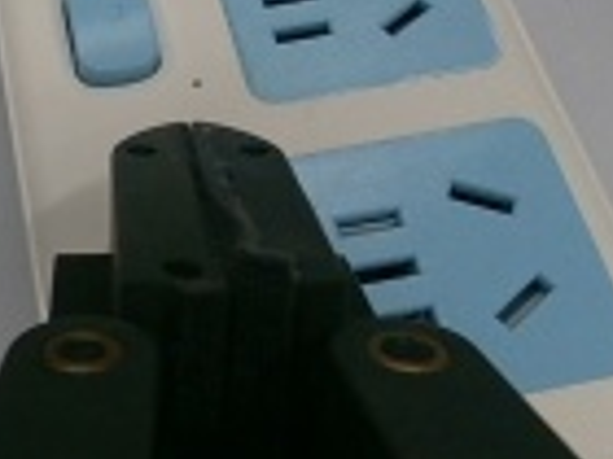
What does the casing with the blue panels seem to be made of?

Hard plastic

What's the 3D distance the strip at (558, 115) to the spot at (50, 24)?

0.068 metres or so.

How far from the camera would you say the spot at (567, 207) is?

0.122 metres from the camera.

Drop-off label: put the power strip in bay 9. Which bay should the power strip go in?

The power strip should go in bay 9.

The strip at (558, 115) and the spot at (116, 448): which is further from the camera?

The strip at (558, 115).

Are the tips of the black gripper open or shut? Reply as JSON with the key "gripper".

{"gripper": "shut"}

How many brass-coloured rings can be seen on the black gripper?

There are two brass-coloured rings on the gripper.

